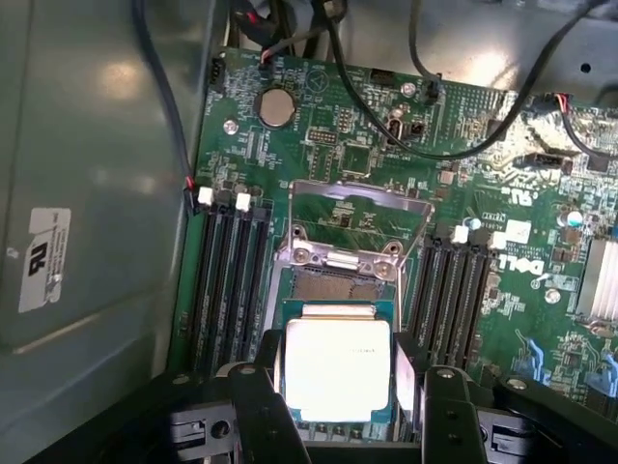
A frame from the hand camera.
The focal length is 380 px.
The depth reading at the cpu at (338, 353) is one hundred forty millimetres.
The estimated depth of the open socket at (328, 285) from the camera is two hundred fifteen millimetres.
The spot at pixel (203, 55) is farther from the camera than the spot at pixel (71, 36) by one hundred one millimetres.
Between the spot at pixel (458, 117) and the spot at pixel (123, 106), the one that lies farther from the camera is the spot at pixel (458, 117).
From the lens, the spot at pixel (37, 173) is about one hundred four millimetres away.
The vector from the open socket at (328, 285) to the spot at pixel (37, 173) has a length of one hundred forty-eight millimetres.
